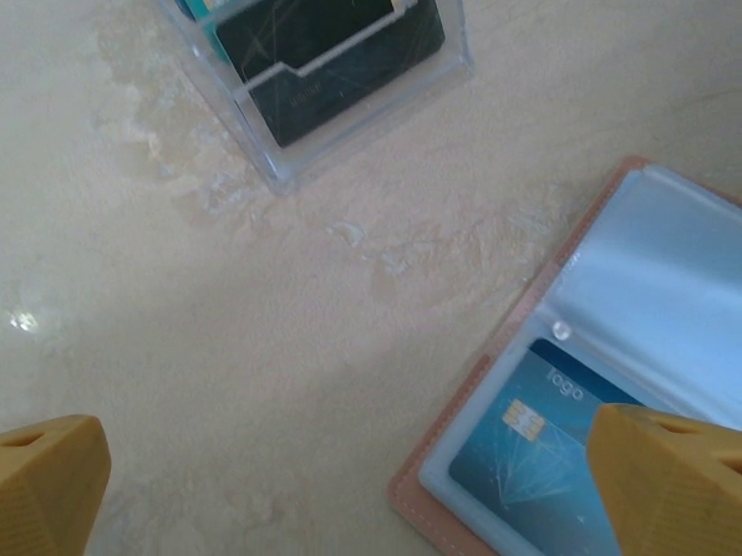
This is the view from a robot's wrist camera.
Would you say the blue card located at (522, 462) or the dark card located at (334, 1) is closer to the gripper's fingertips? the blue card
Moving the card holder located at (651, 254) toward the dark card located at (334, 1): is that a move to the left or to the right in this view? left
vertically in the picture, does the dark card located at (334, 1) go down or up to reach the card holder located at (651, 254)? down
